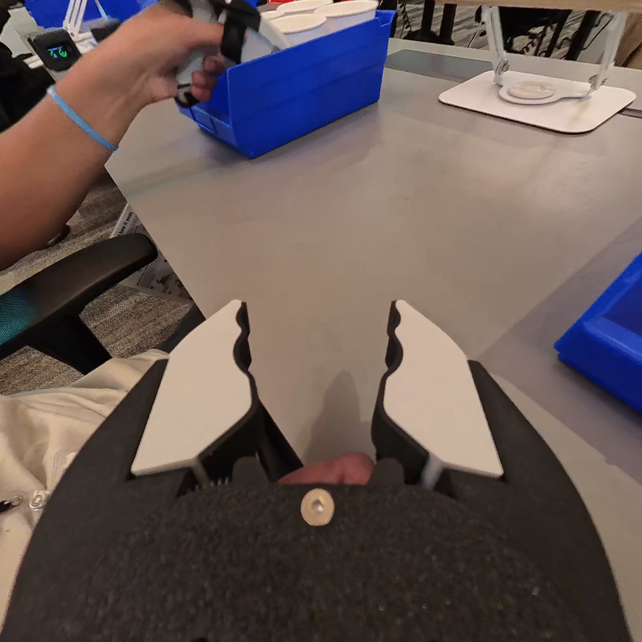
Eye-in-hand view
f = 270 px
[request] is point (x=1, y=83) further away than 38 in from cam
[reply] yes
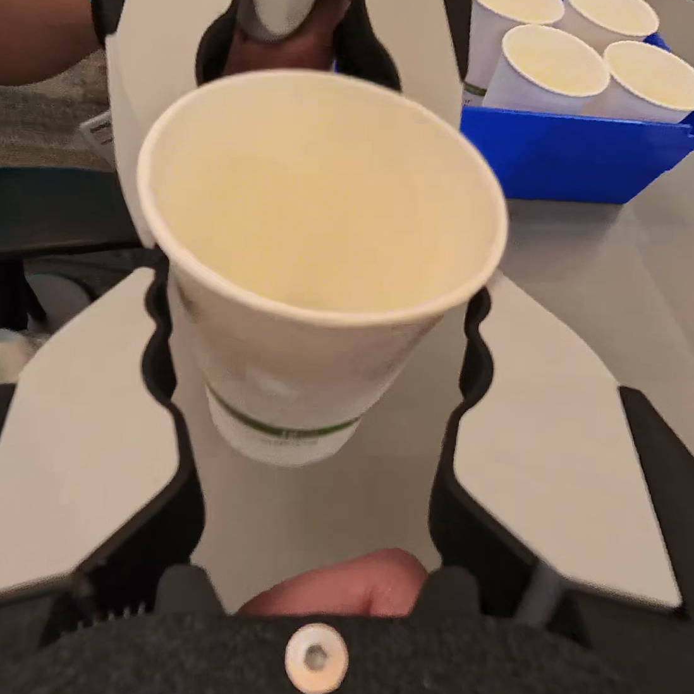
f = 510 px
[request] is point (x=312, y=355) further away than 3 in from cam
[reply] yes
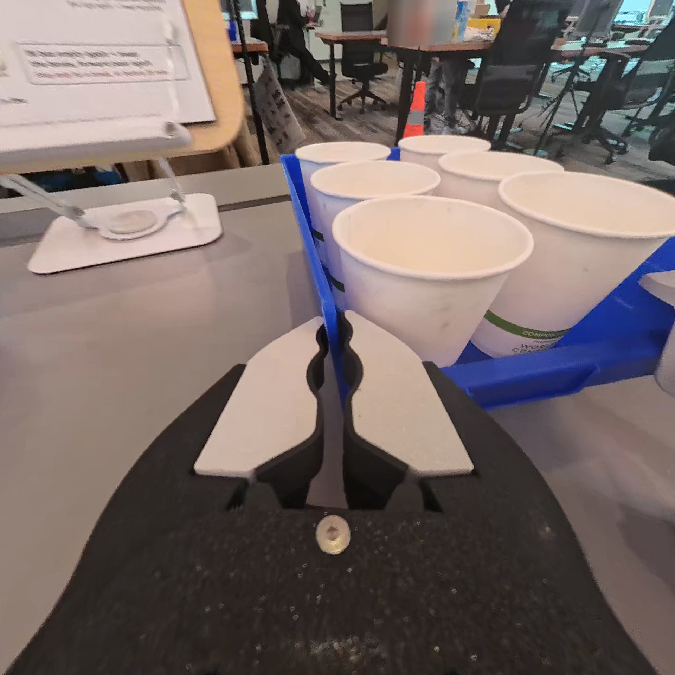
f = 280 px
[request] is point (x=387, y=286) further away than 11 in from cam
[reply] no
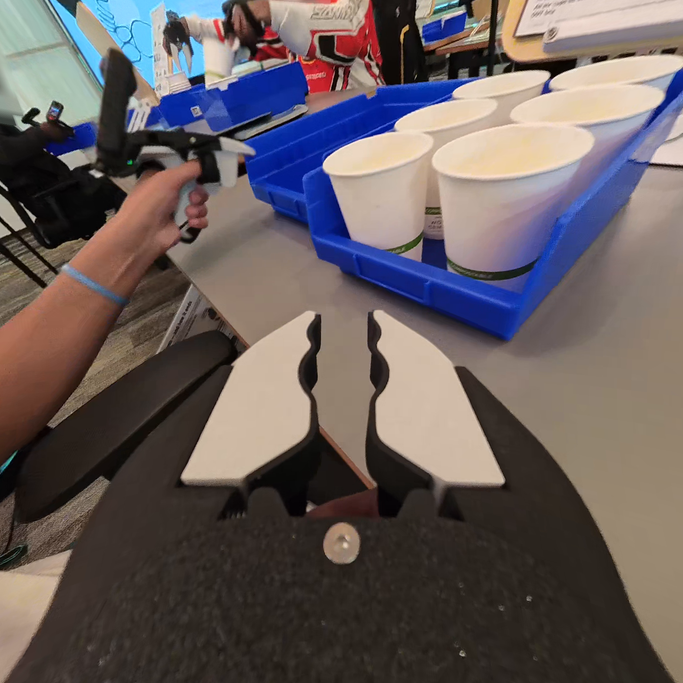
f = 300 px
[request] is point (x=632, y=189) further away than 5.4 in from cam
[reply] yes
